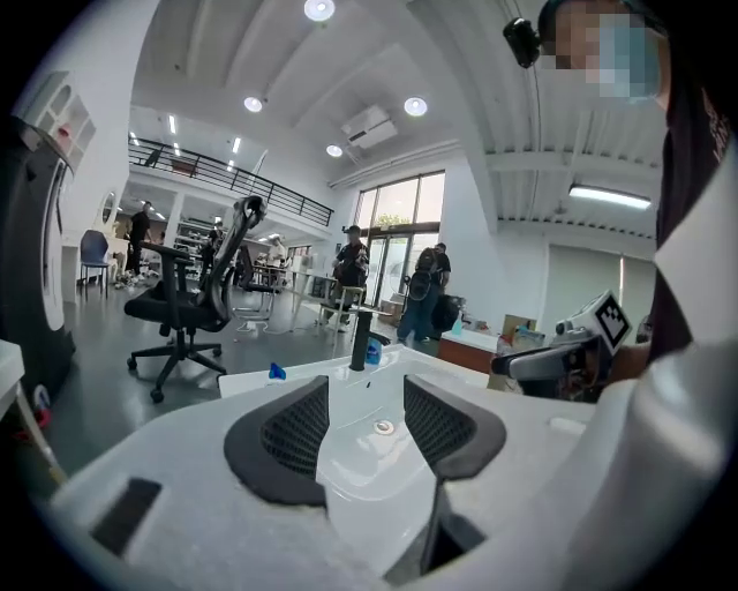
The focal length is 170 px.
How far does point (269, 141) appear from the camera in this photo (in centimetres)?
424.6

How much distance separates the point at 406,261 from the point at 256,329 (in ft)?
13.22

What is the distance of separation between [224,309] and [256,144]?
656.5 centimetres

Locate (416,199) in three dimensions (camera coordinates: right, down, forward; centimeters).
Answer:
(144.5, -279.6, 478.7)

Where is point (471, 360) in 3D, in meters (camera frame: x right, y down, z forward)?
(0.733, 0.494, 1.100)

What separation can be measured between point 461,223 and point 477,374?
4071 mm

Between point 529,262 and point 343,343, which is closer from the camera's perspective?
point 343,343

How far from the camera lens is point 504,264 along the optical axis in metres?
3.04

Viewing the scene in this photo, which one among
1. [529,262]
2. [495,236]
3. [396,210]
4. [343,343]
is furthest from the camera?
[396,210]

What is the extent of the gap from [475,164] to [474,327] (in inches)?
111.31

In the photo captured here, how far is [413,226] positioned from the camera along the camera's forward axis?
4.72 metres

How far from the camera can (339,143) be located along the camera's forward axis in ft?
16.26

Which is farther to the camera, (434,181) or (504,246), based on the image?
(434,181)

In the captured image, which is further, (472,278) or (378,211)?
(378,211)

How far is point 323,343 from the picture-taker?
1.91 meters

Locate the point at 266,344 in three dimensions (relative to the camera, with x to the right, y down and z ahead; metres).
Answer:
(-0.980, 0.507, 1.504)

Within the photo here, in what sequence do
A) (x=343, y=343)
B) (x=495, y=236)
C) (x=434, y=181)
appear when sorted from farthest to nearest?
(x=434, y=181), (x=495, y=236), (x=343, y=343)

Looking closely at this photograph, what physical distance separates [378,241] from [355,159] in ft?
10.15

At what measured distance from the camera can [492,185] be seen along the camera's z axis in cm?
205.7

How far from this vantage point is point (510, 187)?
6.612 feet

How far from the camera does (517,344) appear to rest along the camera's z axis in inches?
94.96

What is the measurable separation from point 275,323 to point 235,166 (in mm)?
5479

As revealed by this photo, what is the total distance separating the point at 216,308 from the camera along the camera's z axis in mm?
730
